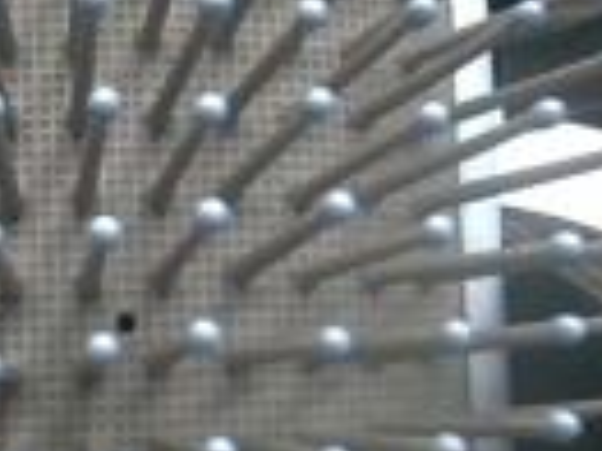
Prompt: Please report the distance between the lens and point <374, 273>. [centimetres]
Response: I'd say 9.3 centimetres.

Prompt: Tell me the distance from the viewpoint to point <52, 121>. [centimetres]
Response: Looks like 8.9 centimetres.

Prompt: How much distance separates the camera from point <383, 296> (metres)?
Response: Maybe 0.096 metres.

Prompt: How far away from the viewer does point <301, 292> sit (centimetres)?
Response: The depth is 9.4 centimetres.

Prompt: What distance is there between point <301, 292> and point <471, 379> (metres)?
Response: approx 0.017 metres

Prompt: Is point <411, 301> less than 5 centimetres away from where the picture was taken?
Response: Nope.

